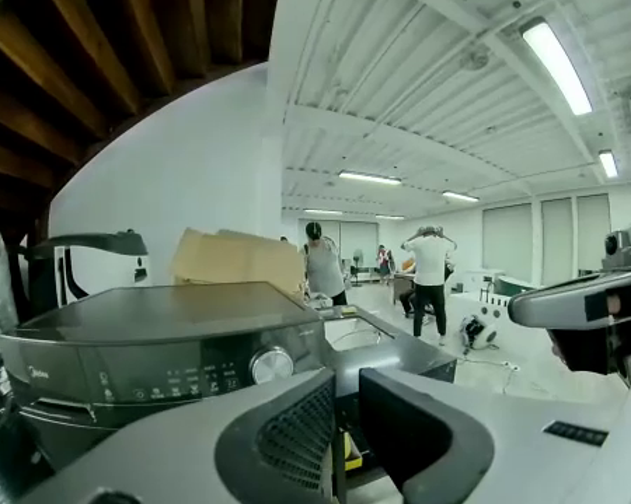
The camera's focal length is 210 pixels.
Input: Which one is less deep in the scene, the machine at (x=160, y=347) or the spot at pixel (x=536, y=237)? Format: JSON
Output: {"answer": "machine at (x=160, y=347)"}
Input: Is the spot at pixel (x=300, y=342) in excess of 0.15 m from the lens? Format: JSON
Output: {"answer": true}
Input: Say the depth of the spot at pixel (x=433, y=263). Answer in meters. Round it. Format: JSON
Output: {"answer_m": 2.4}
